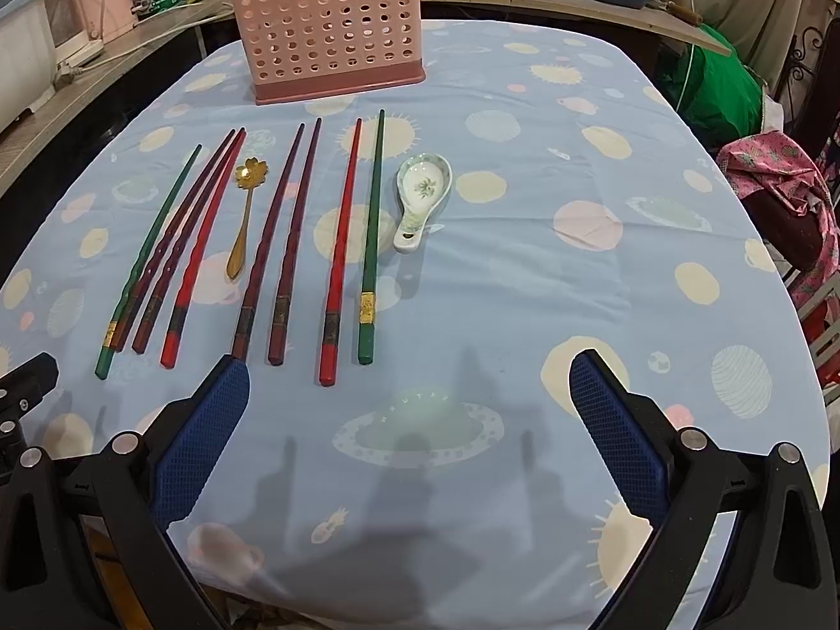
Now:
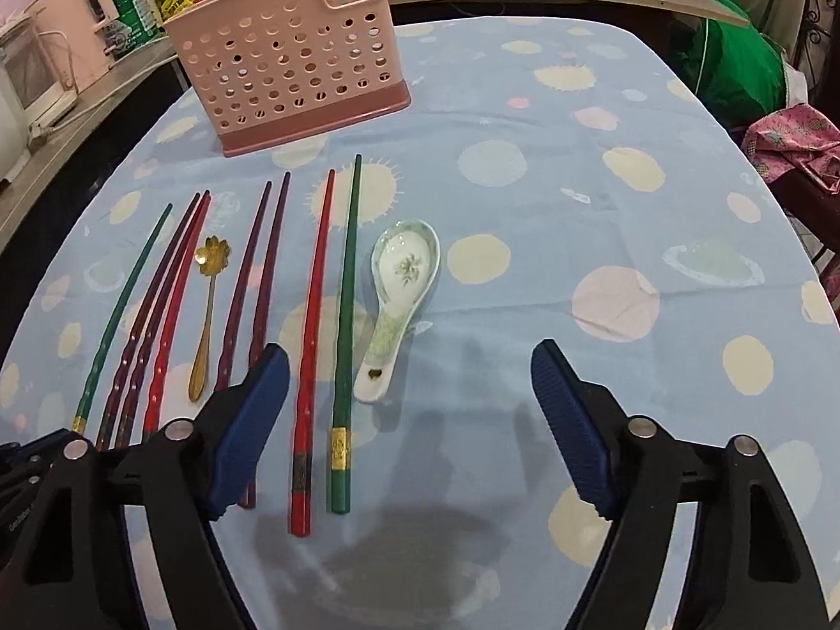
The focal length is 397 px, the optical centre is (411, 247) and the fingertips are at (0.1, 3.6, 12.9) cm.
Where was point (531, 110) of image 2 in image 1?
[527, 93]
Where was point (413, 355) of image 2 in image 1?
[428, 245]
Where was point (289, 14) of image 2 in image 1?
out of view
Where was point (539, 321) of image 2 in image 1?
[528, 231]
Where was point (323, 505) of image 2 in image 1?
[349, 357]
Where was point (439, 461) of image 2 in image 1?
[450, 321]
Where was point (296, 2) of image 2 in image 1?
out of view
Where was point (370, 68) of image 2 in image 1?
[397, 44]
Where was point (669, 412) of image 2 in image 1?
[632, 305]
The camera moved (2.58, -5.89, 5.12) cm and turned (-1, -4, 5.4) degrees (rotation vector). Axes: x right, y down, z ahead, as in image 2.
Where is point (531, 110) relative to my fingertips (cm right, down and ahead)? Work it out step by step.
Match in image 1: (527, 93)
Lens distortion: too large to triangulate
Depth by eye ≈ 30.5 cm
Right of the camera ≈ 10.0 cm
Down from the camera ≈ -11.4 cm
Offset = (right, down, depth) - fingertips = (10.0, -11.4, 30.5) - (0.1, 3.6, 12.9) = (9.9, -15.0, 17.6) cm
Between the fingers? no
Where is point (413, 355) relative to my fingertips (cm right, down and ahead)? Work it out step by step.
Match in image 1: (428, 245)
Lens distortion: small
With the camera's turn undone = (428, 245) rotated by (1, 4, -5.4) degrees = (455, 235)
Shift in y = 235 - 355 = -120 px
Pixels from centre = 235 - 247 = -12 px
Depth = (focal length × move down - pixels from centre × move ahead) / shift = (397 × (-5.89) - (-12) × 5.12) / (-120) = (-2338.33 - (-61.44)) / (-120) = -2276.89 / (-120) = 19.0 cm
Right of the camera = (x - centre x) × depth / focal length = (413 - 411) × 19.0 / 397 = 0.1 cm
Down from the camera = (y - centre y) × depth / focal length = (355 - 247) × 19.0 / 397 = 5.2 cm
Offset = (right, down, depth) - fingertips = (0.1, 5.2, 19.0) - (0.1, 3.6, 12.9) = (0.0, 1.6, 6.1) cm
Between the fingers? no
